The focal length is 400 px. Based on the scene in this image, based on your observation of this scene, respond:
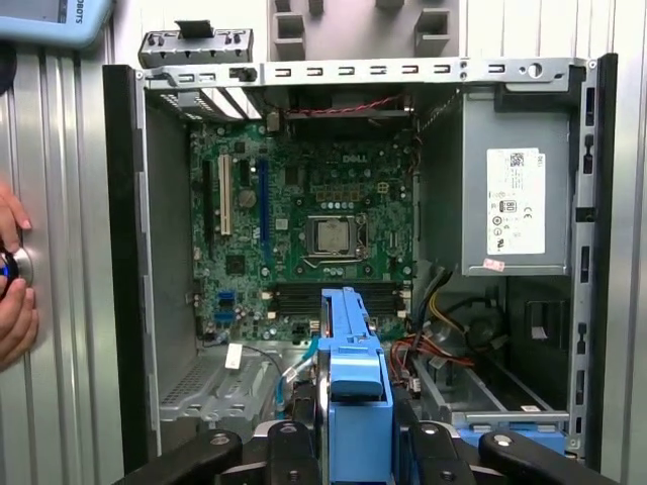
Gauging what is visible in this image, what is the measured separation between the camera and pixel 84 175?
0.464 metres

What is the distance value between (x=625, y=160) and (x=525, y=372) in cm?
26.4

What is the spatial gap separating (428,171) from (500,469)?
1.113 ft

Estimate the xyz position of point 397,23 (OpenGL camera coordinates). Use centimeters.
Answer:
(8.2, 24.6, -43.6)

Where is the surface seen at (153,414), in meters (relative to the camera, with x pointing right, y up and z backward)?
(-0.131, -0.129, -0.305)

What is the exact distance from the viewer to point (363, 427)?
0.130 m

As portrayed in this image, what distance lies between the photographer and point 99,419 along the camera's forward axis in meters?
0.484

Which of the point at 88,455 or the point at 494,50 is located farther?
the point at 88,455

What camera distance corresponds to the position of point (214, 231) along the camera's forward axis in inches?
17.50

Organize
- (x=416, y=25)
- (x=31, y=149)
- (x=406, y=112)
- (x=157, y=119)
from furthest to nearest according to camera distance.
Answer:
(x=31, y=149), (x=416, y=25), (x=157, y=119), (x=406, y=112)

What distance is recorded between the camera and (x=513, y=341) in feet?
1.418

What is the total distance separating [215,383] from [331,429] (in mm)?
281

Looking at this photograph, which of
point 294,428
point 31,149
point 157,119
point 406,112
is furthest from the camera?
point 31,149

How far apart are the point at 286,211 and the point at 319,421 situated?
32.4cm

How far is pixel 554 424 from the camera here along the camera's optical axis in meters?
0.301

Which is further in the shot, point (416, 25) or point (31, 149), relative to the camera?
point (31, 149)

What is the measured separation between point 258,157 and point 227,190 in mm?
50

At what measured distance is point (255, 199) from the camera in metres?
0.435

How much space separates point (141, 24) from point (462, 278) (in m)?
0.464

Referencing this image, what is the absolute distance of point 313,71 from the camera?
0.277m

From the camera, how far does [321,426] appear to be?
0.135 metres

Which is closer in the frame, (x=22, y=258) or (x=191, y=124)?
(x=191, y=124)

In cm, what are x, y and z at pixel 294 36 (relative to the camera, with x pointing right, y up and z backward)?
(-3.1, 22.7, -42.7)
